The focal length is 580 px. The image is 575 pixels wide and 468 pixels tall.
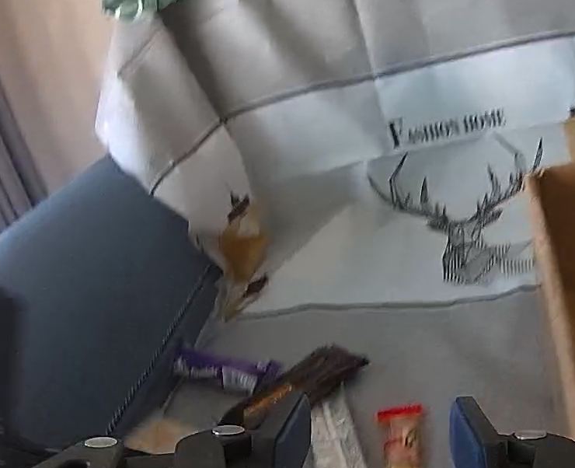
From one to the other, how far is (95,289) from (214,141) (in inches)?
8.95

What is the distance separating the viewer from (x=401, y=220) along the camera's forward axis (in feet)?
2.04

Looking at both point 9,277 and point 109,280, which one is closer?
point 9,277

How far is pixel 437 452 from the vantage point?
0.34 m

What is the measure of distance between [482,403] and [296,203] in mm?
346

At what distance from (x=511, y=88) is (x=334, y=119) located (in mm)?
194

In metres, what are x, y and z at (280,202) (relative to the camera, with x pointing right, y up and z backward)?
(-0.008, 0.036, -0.657)

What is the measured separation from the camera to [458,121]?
60.2 cm

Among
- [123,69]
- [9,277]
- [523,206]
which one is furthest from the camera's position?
[123,69]

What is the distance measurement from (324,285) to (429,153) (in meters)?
0.19

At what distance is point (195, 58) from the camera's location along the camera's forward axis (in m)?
0.65

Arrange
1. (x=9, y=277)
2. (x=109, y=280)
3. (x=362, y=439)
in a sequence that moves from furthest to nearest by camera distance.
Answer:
(x=109, y=280) > (x=9, y=277) > (x=362, y=439)

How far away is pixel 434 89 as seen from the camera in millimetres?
602

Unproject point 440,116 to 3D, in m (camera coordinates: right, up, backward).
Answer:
(0.163, 0.129, -0.605)

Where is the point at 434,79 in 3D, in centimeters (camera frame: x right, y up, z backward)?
(15.5, 16.9, -59.9)

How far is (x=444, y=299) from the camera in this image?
486 mm

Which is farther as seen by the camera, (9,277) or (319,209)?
(319,209)

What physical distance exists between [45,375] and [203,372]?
144 millimetres

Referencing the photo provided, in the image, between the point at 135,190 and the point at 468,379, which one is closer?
the point at 468,379

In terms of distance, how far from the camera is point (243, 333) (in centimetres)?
53.2

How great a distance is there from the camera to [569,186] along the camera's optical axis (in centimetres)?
35.5

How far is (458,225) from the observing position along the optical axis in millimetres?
592

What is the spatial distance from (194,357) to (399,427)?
0.20m
